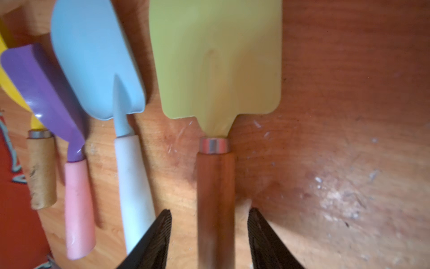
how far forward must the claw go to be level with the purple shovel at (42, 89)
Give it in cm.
approx. 6.7 cm
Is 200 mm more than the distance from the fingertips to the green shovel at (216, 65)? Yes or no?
yes
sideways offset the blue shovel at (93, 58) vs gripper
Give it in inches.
left: 3.4 in
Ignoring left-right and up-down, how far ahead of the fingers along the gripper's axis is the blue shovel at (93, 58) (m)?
approx. 0.055 m
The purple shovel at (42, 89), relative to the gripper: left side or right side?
left
